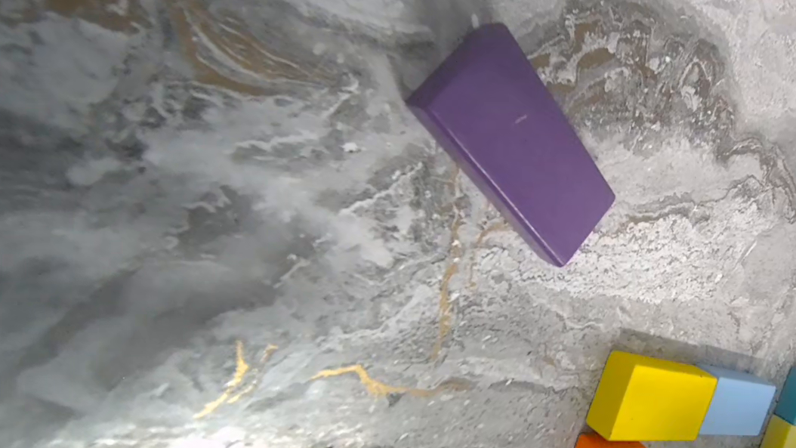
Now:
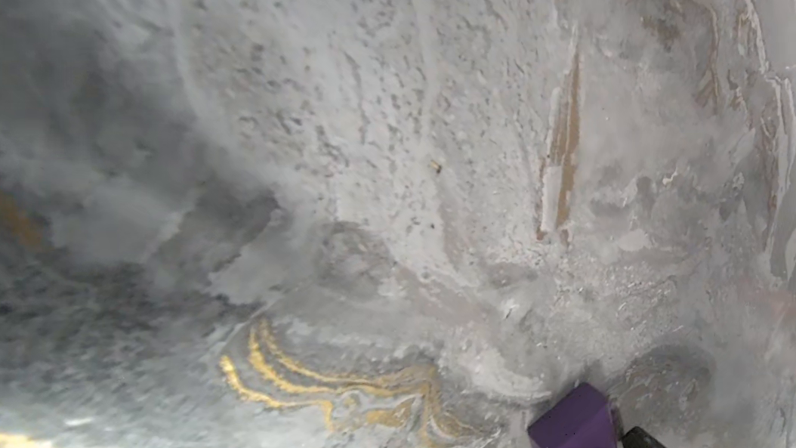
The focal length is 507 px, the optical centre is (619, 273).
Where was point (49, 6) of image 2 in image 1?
out of view
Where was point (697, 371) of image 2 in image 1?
[697, 45]
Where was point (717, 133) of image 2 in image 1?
out of view
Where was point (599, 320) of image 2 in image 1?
out of view
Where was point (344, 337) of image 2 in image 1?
out of view
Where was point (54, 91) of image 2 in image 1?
out of view
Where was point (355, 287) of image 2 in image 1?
out of view
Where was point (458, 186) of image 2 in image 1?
out of view
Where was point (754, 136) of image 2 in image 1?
out of view
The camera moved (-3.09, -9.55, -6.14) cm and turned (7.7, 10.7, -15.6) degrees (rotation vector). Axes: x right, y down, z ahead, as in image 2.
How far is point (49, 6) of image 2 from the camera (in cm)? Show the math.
In image 1: out of view, so can't triangulate
Depth by eye ≈ 7.4 cm
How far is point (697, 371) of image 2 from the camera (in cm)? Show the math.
In image 1: (697, 45)
Lens distortion: small, but non-square pixels can throw off triangulation
Depth by eye ≈ 26.4 cm
